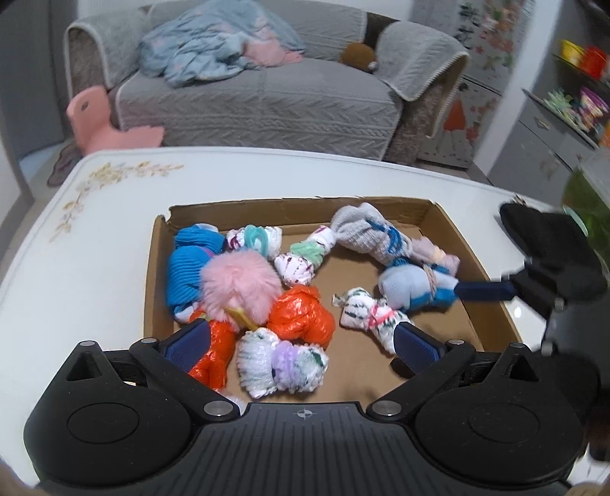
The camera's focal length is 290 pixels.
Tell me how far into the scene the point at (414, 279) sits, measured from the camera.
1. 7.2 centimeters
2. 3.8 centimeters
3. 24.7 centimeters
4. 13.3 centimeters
3.
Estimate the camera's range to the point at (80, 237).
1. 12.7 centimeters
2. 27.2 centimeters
2.
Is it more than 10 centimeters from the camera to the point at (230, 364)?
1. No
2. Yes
2.
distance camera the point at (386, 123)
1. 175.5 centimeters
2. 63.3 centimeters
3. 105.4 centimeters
3.
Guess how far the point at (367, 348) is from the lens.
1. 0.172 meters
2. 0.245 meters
2.
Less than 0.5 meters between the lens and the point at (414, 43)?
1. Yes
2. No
2.
